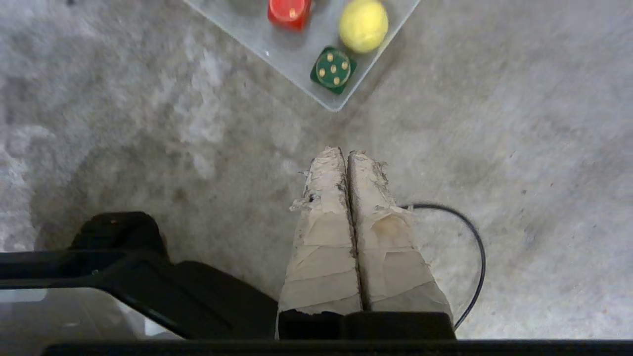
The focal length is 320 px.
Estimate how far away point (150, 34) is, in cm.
46.6
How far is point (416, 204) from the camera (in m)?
0.50
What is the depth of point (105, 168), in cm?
51.5
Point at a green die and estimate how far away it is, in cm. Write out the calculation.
Location: (333, 70)
Edge pixels: (323, 86), (343, 51)
Size in pixels = √((343 - 323)² + (86 - 51)²) = 40 px
True size ≈ 5.0 cm
Distance = focal length × true size / size in pixels = 320 × 5.0 / 40 = 40.0 cm
